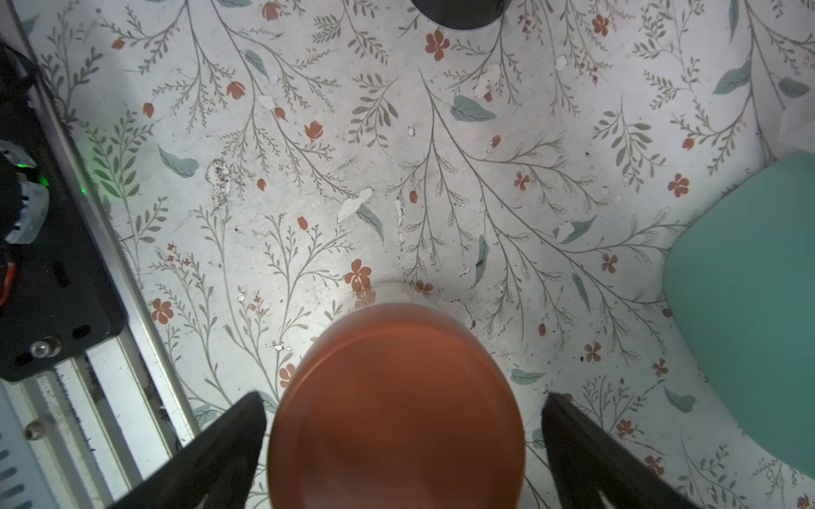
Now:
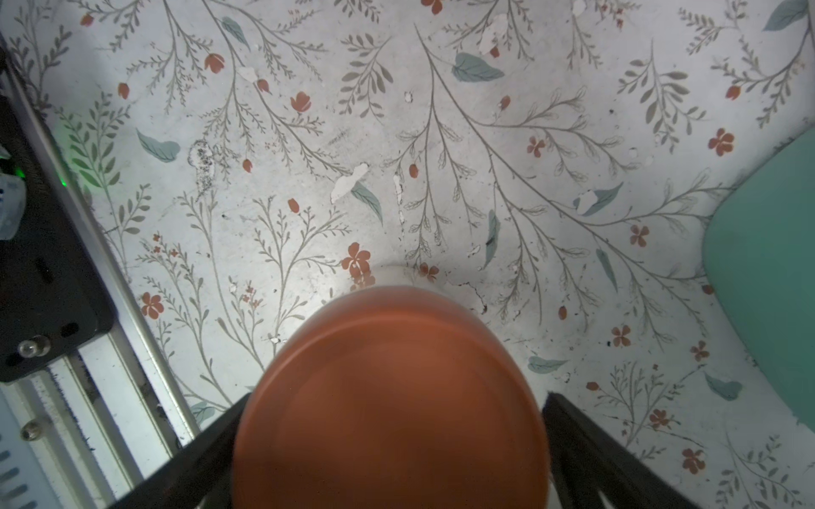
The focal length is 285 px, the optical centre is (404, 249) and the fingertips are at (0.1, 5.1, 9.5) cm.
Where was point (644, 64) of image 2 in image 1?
[615, 115]
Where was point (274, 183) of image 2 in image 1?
[286, 201]
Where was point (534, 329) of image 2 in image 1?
[517, 344]
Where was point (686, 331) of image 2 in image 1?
[649, 349]
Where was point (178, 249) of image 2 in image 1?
[191, 259]
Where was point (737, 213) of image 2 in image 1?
[692, 248]
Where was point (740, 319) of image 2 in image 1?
[693, 340]
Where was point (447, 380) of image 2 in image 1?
[446, 382]
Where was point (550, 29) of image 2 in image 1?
[536, 80]
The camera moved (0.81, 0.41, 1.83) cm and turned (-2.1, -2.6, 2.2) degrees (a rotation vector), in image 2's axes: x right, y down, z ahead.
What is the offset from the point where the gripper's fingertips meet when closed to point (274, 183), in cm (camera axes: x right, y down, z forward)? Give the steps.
Same point in image 1: (286, 201)
Lens distortion: small
With the camera's turn undone = (286, 201) rotated by (2.1, 2.6, -2.2) degrees = (298, 195)
Disparity in x = 298 - 274 = 24 px
Pixels from centre = 298 - 404 = -106 px
Depth = (focal length · move right - pixels from centre · move ahead) / disparity = (285 · 0.81 - (-106) · 1.83) / 24 = (230.85 - (-193.98)) / 24 = 424.83 / 24 = 17.7 cm
Right of the camera ≈ -8.1 cm
Down from the camera ≈ -3.8 cm
From the fingertips = (right, down, depth) - fingertips = (-8.1, -3.8, 17.7) - (0.1, 5.1, 9.5) = (-8.2, -8.9, 8.2) cm
Between the fingers? no
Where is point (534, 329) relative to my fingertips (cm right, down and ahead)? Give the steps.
Same point in image 1: (517, 344)
Lens distortion: small
With the camera's turn undone = (517, 344) rotated by (2.1, 2.6, -2.2) degrees = (534, 330)
Disparity in y = 330 - 329 = 1 px, too small to triangulate
Depth by eye ≈ 18.6 cm
Right of the camera ≈ 8.5 cm
Down from the camera ≈ 4.9 cm
From the fingertips = (right, down, depth) - fingertips = (8.5, 4.9, 18.6) - (0.1, 5.1, 9.5) = (8.4, -0.2, 9.1) cm
Between the fingers? no
